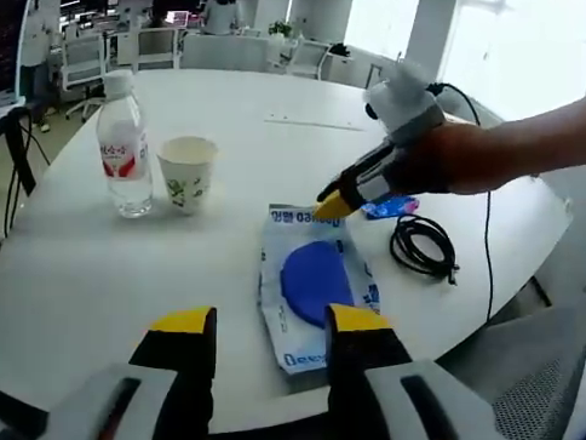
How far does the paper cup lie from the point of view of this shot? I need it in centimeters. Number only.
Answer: 27.0
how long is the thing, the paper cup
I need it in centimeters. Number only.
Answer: 8.9
